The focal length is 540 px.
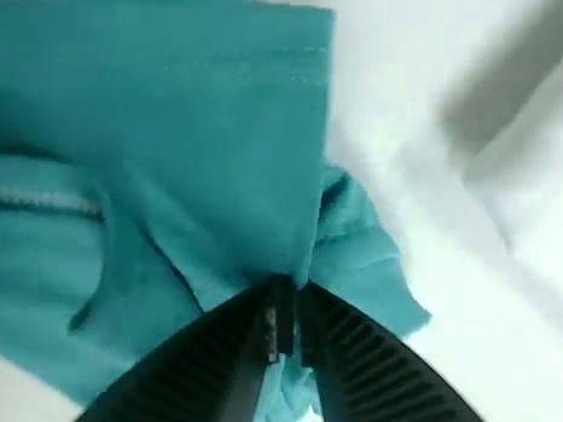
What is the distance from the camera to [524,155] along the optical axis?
0.115 m

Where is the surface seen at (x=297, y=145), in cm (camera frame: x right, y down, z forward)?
(0.4, -1.6, 13.6)

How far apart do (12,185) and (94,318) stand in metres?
0.042

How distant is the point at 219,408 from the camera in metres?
0.091

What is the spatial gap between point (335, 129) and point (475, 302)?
6.7cm

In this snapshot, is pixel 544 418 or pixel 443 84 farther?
pixel 544 418

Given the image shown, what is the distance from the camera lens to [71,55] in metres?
0.133

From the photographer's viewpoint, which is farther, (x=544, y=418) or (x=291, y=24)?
(x=544, y=418)

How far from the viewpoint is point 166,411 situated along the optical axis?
0.292ft

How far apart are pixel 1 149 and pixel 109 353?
2.52 inches

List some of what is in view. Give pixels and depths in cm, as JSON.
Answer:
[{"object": "teal shirt", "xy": [166, 159], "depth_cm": 14.3}]

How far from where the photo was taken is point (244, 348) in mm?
107

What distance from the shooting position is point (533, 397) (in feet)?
0.560

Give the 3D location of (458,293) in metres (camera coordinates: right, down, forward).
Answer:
(0.052, 0.024, 0.156)

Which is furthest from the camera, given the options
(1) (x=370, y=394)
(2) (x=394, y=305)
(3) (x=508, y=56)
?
(2) (x=394, y=305)

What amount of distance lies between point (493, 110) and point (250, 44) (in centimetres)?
6.1

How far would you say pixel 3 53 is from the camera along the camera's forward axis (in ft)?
0.439

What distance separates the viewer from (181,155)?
14.2 cm
